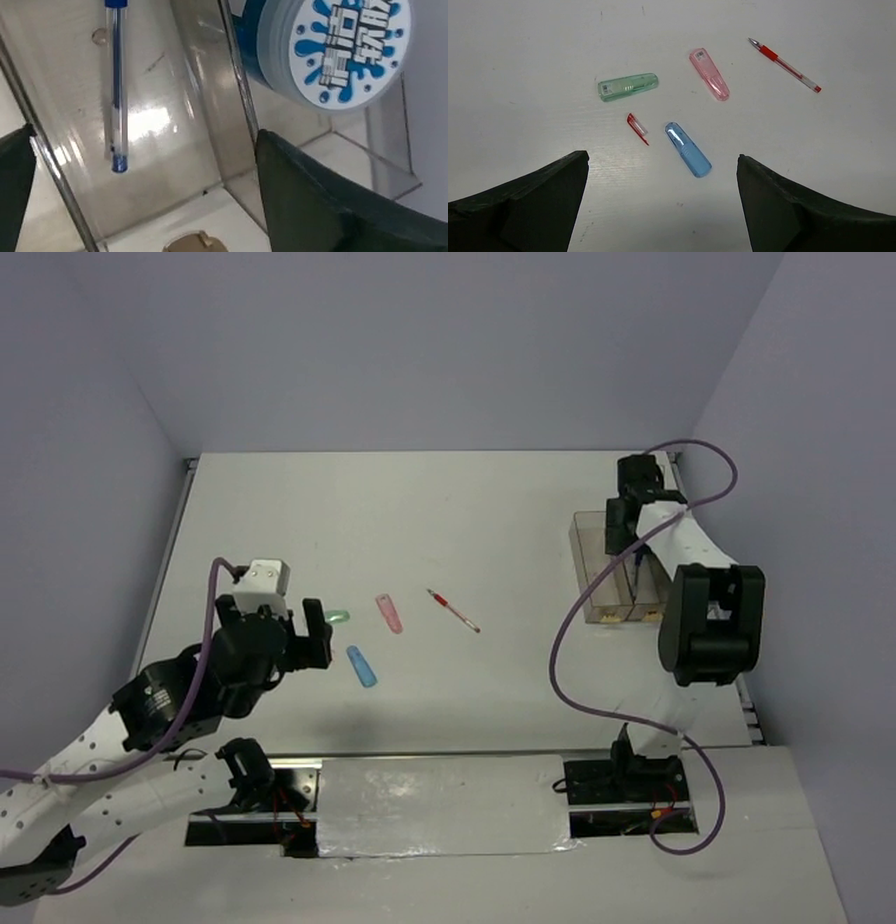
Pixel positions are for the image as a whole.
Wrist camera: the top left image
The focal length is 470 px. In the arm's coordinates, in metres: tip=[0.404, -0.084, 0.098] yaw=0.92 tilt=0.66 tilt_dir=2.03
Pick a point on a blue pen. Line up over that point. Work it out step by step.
Blue pen: at (117, 2)
Where the gripper would land: (95, 75)
Error right in the picture ≈ 0.011 m
Error up in the picture ≈ 0.035 m
Picture right, in the arm's axes = (cos(yaw), sin(yaw)) = (cos(0.92), sin(0.92)) = (0.606, 0.796)
Picture up, in the arm's axes = (-sin(yaw), cos(yaw)) = (-0.796, 0.606)
Move = error right * picture right + error up * picture up = 0.011 * (0.606, 0.796) + 0.035 * (-0.796, 0.606) = (-0.021, 0.030) m
Target = tip + move = (0.404, -0.084) + (-0.021, 0.030) = (0.383, -0.054) m
Distance to move = sqrt((-0.021)^2 + 0.030^2) = 0.037 m
Lined up before the move (within 0.02 m)? 0.037 >= 0.02, so no
